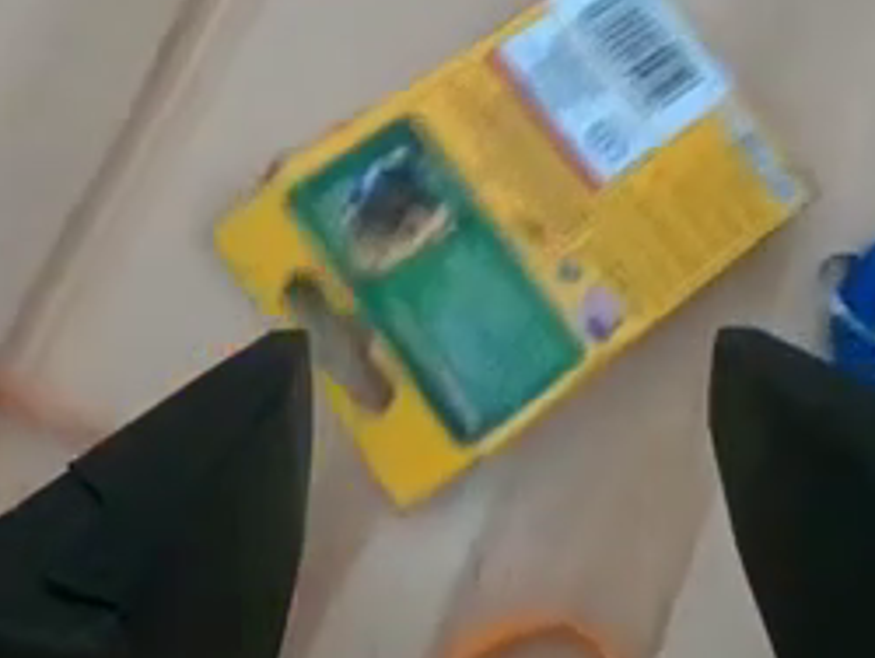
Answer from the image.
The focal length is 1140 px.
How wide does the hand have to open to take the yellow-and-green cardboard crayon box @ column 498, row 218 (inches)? 2.7 inches.
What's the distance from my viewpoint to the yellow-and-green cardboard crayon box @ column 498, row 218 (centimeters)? 23.4 centimeters.
